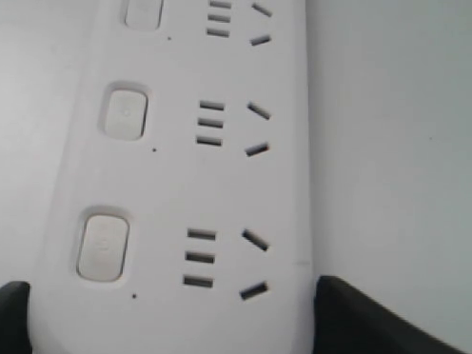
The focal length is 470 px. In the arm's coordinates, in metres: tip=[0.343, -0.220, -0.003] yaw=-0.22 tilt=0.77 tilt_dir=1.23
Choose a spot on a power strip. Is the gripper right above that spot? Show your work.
Power strip: pixel (179, 189)
Where the gripper would land: (174, 331)
Offset right in the picture ≈ 0.000 m
Offset up in the picture ≈ 0.036 m
Picture right, in the arm's axes = (cos(yaw), sin(yaw)) = (cos(-0.22), sin(-0.22)) = (0.976, -0.218)
Picture up, in the arm's axes = (-sin(yaw), cos(yaw)) = (0.218, 0.976)
Move = offset right × picture right + offset up × picture up = 0.000 × (0.976, -0.218) + 0.036 × (0.218, 0.976) = (0.008, 0.035) m
Goal = tip + move = (0.343, -0.220) + (0.008, 0.035) = (0.351, -0.185) m
Length of the move = √(0.008² + 0.035²) = 0.036 m
Lined up (within 0.02 m)? 0.036 ≥ 0.02, so no
